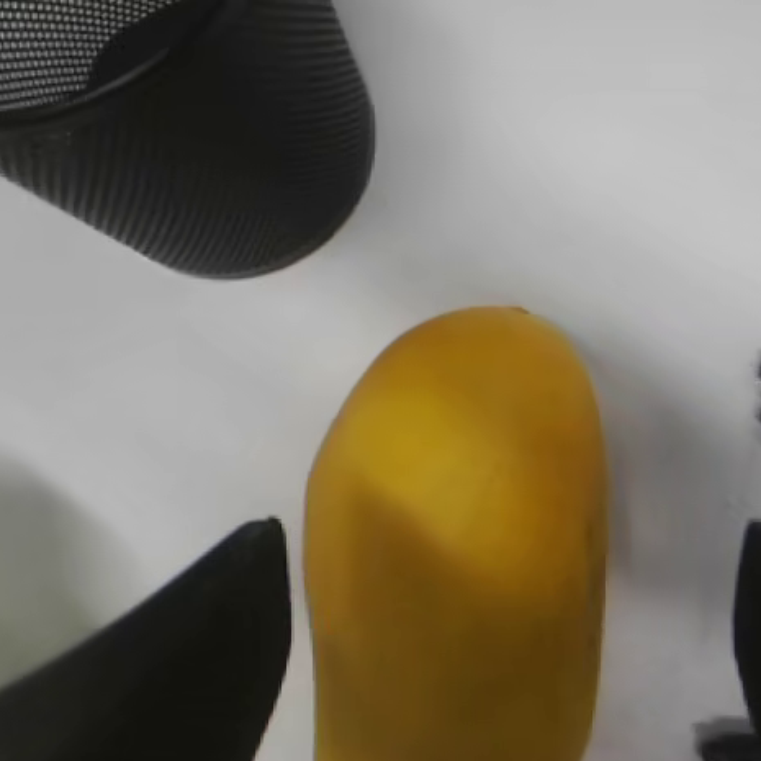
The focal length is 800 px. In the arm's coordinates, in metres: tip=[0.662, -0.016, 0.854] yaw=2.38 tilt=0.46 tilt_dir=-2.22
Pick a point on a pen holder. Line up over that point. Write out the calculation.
Pen holder: at (180, 131)
Spot straight below the gripper: (517, 522)
Offset right in the image ≈ -0.051 m
Offset up in the image ≈ 0.067 m
Image right, in the arm's axes = (cos(yaw), sin(yaw)) = (cos(2.38), sin(2.38)) = (-0.724, 0.690)
Image up, in the arm's axes = (-sin(yaw), cos(yaw)) = (-0.690, -0.724)
Move = offset right × image right + offset up × image up = -0.051 × (-0.724, 0.690) + 0.067 × (-0.690, -0.724) = (-0.009, -0.084) m
Goal = tip + move = (0.662, -0.016) + (-0.009, -0.084) = (0.653, -0.100) m
Distance to move = √((-0.009)² + (-0.084)²) = 0.084 m
Already lined up (within 0.02 m)? 0.084 ≥ 0.02, so no
